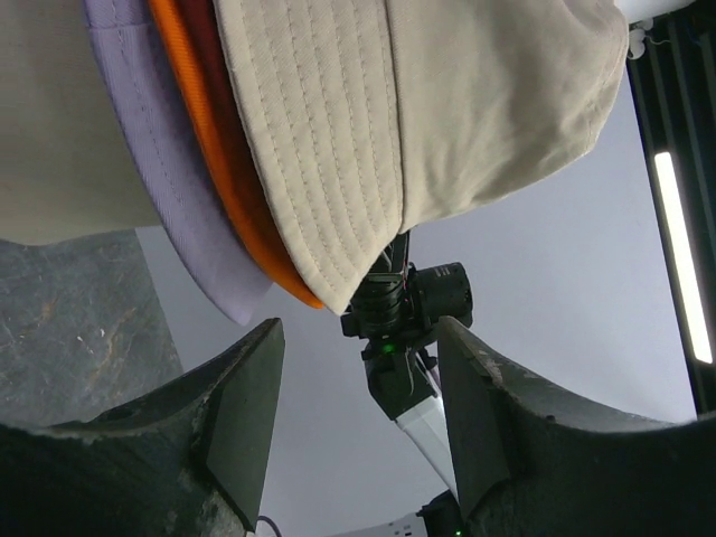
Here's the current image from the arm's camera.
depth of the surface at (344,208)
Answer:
6.5 inches.
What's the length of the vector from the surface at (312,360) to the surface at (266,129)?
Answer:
29.1 inches.
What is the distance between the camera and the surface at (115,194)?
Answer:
7.0 inches.
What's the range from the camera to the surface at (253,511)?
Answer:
4.2 inches.
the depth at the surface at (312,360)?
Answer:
32.9 inches.
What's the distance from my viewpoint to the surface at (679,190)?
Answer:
86.3 inches.
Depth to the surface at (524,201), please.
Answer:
32.2 inches.
